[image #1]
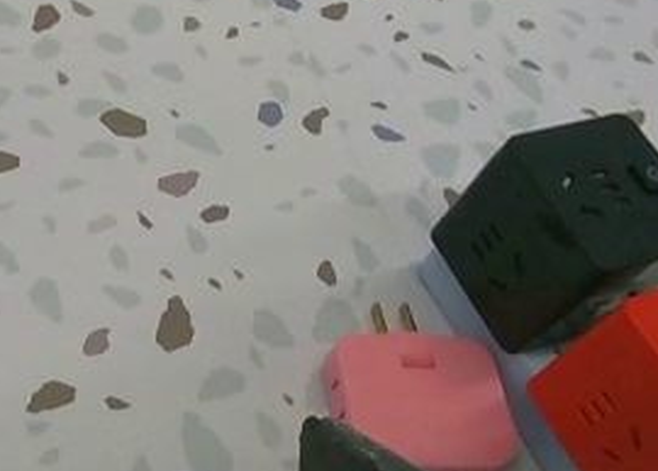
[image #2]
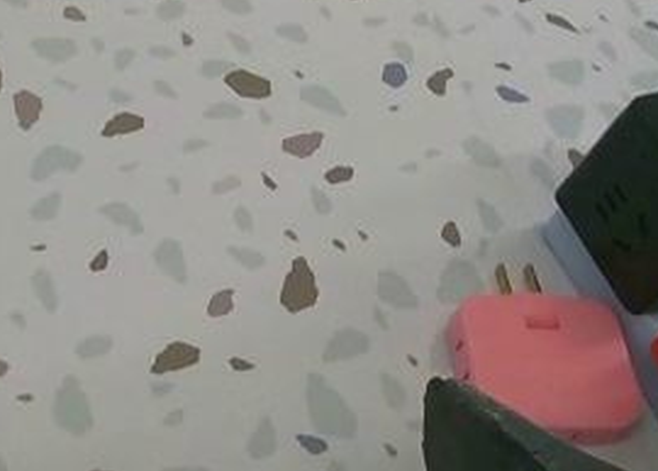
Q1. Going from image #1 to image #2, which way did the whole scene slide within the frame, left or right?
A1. right

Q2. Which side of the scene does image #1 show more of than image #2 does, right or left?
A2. right

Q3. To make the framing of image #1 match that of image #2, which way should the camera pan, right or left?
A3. left

